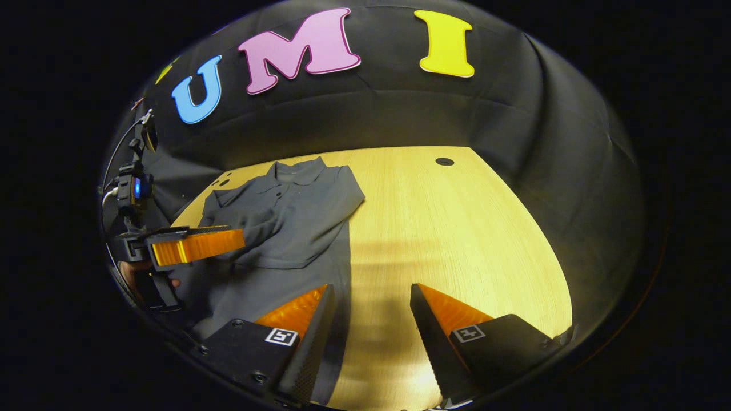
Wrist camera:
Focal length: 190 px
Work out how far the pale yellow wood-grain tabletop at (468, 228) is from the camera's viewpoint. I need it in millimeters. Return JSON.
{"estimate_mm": 275}

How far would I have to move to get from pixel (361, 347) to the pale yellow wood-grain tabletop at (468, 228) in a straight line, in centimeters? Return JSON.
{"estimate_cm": 25.8}

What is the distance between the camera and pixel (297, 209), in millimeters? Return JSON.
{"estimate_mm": 327}

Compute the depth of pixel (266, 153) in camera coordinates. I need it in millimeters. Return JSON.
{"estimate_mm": 610}

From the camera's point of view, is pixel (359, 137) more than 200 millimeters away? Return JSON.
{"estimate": true}

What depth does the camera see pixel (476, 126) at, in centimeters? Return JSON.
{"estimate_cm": 47.1}

